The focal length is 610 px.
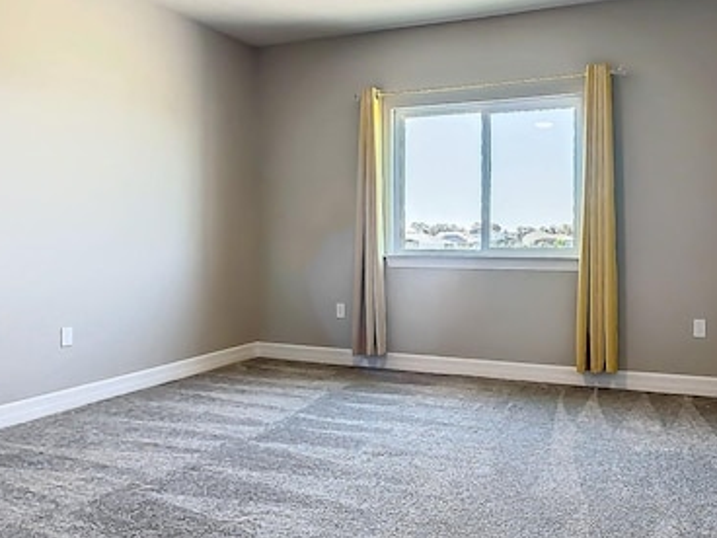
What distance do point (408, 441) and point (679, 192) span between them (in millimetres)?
2411

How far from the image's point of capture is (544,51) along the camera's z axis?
4156 mm

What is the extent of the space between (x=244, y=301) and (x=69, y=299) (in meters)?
1.59

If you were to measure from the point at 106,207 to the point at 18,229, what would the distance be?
1.97 ft

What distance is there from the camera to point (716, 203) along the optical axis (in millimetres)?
3719

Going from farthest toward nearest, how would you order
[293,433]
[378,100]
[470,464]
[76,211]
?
[378,100]
[76,211]
[293,433]
[470,464]

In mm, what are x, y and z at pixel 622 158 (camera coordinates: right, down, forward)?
(1795, -745, 3952)

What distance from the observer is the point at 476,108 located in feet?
14.8

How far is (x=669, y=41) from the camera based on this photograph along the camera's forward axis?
379 cm

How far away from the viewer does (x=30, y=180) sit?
364 cm

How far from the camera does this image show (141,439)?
3233 mm

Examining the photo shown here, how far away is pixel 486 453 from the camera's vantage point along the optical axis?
9.50 ft

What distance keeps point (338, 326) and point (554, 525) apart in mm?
3049

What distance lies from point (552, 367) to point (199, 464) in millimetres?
2491

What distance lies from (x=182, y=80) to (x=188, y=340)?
6.33ft

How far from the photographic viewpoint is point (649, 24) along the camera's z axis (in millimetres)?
3838

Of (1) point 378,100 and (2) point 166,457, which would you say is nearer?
(2) point 166,457

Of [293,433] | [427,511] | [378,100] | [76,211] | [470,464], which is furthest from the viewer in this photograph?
[378,100]

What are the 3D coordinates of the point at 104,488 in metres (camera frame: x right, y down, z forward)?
(-1.02, 0.89, 2.62)

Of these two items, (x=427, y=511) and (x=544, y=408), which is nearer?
(x=427, y=511)

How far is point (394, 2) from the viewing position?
161 inches

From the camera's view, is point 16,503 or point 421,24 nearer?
point 16,503

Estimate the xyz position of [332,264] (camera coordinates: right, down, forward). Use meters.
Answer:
(-0.19, -0.04, 5.02)
